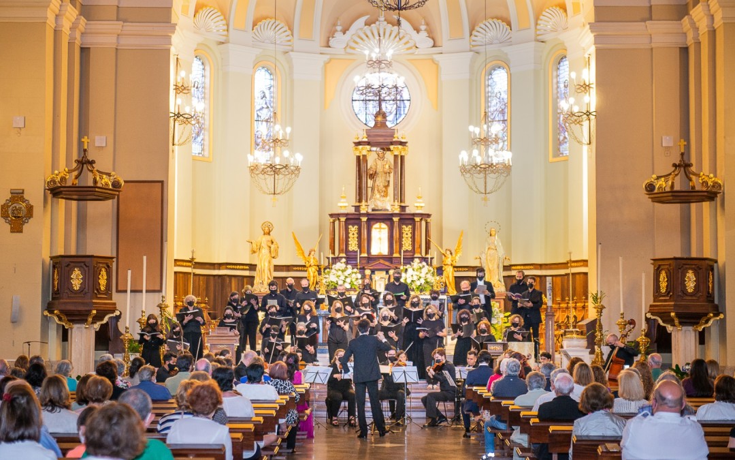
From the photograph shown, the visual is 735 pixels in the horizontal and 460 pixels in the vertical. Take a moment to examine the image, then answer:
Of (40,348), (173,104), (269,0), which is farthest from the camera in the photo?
(269,0)

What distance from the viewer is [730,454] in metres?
7.02

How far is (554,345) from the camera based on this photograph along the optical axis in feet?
66.7

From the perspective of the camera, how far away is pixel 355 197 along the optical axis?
82.5 ft

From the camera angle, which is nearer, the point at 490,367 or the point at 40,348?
the point at 490,367

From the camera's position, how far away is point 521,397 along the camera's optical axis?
10430 millimetres

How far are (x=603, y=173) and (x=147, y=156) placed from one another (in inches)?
339

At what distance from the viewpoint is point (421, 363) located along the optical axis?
1788 centimetres

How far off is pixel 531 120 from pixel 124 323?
37.9 ft

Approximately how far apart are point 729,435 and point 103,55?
48.0ft

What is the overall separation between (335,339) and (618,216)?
5889 millimetres

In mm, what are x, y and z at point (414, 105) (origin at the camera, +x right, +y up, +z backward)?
(1248, 3269, -26938)

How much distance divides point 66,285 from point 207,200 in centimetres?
876

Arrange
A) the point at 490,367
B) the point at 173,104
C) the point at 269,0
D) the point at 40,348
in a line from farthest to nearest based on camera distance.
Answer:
the point at 269,0
the point at 173,104
the point at 40,348
the point at 490,367

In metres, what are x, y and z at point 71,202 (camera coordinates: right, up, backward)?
(-5.40, 0.50, -18.59)

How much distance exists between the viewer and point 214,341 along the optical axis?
18.1 m

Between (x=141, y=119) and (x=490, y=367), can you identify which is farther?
(x=141, y=119)

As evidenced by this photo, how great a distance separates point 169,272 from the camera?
19547 mm

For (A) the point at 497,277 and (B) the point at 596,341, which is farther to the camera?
(A) the point at 497,277

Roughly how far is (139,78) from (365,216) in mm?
7142

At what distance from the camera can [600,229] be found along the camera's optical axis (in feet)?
63.1

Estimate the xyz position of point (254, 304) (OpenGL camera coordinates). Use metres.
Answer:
(-2.08, -1.38, -18.84)

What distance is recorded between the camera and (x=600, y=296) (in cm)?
1847
